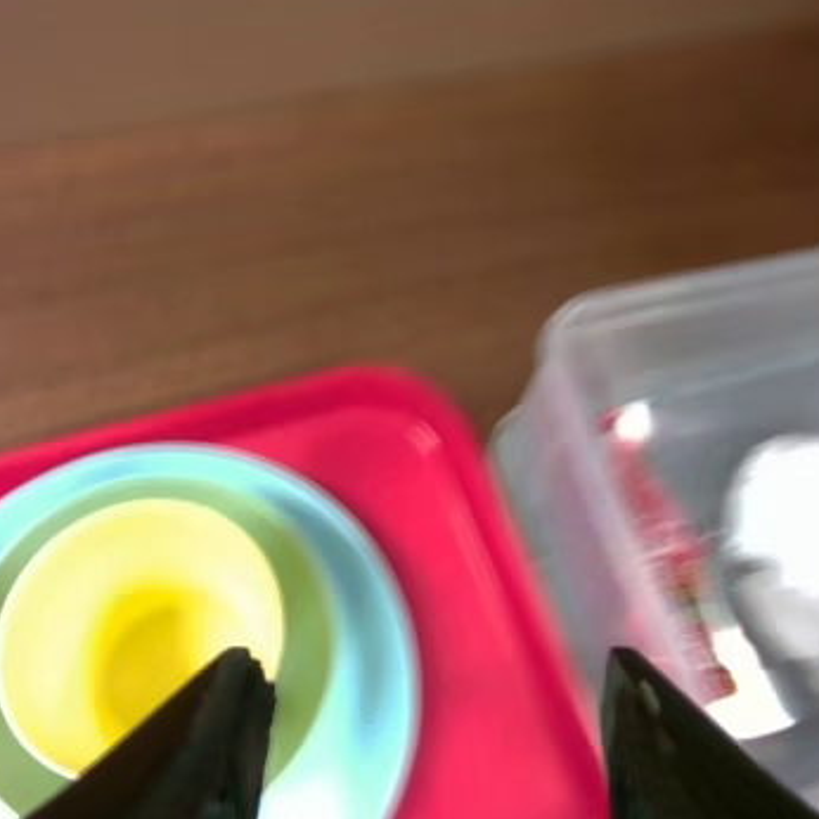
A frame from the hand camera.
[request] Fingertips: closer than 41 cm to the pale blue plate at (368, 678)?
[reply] Yes
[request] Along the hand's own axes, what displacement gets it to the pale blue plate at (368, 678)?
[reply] Left: 2.6 cm; down: 14.9 cm; forward: 15.1 cm
